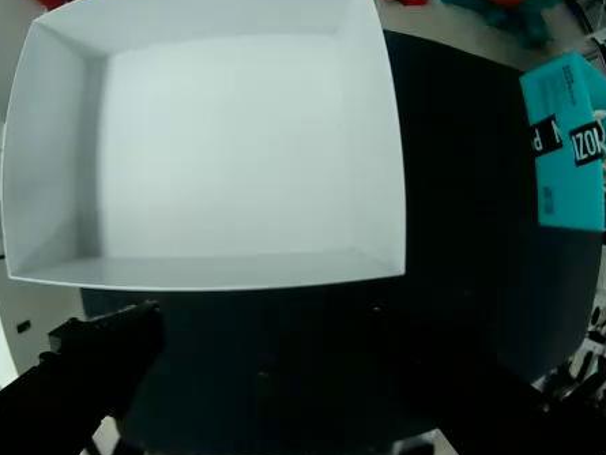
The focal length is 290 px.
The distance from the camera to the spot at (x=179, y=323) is 337 millimeters.
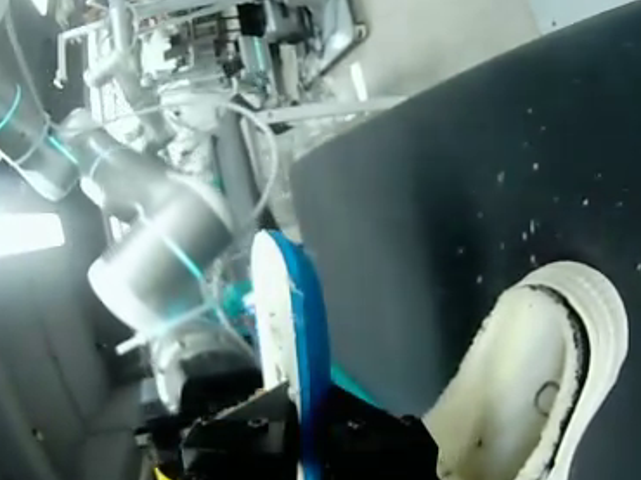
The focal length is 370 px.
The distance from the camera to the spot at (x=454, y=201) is 265 millimeters.
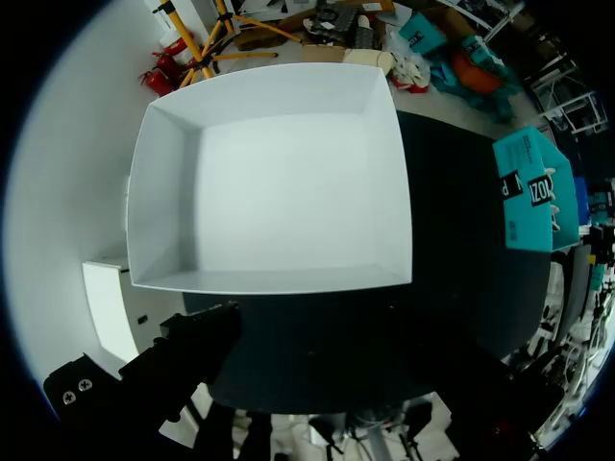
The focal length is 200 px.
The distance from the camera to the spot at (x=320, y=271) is 317 millimeters.
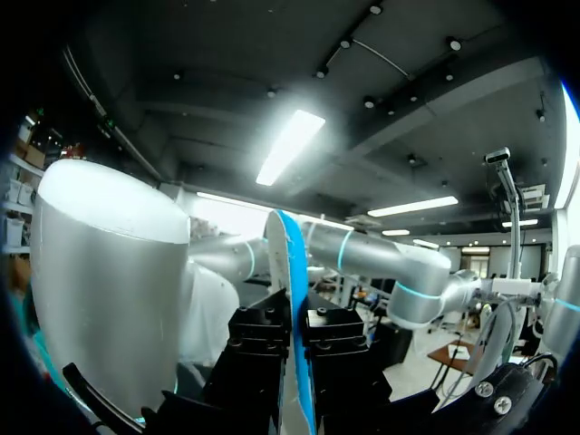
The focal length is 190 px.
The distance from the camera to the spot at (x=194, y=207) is 4871 millimeters.
